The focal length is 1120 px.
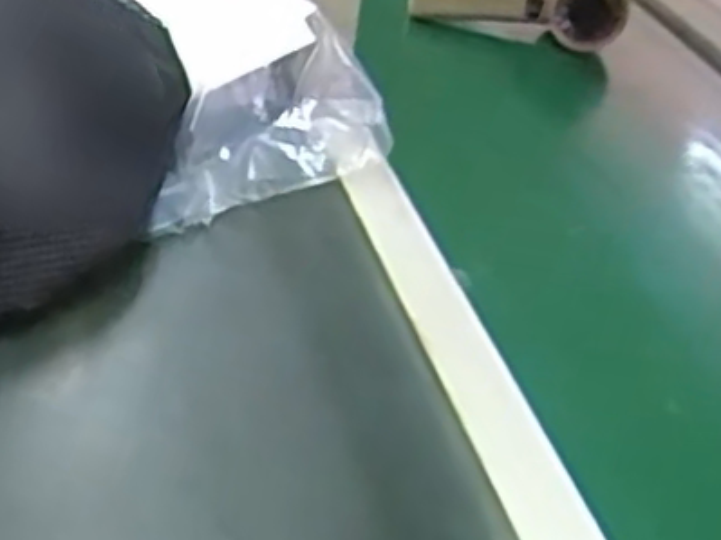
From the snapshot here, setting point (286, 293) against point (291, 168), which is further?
point (291, 168)

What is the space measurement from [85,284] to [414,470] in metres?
0.179

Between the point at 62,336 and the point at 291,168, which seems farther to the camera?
the point at 291,168

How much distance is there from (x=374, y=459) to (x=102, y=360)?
5.35 inches

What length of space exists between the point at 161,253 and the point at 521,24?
40.8 cm

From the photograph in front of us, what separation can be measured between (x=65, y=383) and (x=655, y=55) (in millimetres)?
537

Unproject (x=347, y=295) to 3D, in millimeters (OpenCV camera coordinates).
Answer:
(-6, 13, 555)

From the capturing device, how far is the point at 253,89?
667mm

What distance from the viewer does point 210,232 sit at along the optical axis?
1.941 feet

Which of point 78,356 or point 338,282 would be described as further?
point 338,282

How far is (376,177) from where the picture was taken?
2.058 ft

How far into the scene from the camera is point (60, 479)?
44.8 centimetres

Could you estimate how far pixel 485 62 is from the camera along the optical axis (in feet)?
2.909

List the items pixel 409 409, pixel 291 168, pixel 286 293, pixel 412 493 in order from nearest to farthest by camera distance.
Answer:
pixel 412 493 < pixel 409 409 < pixel 286 293 < pixel 291 168

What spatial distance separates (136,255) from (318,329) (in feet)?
0.348

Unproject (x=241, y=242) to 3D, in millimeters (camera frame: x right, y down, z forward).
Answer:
(-63, -14, 586)

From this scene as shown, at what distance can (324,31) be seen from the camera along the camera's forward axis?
67.0cm

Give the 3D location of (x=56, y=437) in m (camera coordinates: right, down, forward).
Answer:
(-0.129, 0.071, 0.468)

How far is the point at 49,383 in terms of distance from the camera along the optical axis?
1.611 feet

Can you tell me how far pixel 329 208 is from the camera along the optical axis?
61.1 cm

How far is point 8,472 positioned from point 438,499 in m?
0.175

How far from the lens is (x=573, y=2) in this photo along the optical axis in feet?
2.777

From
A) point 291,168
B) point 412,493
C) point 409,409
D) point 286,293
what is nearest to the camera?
point 412,493
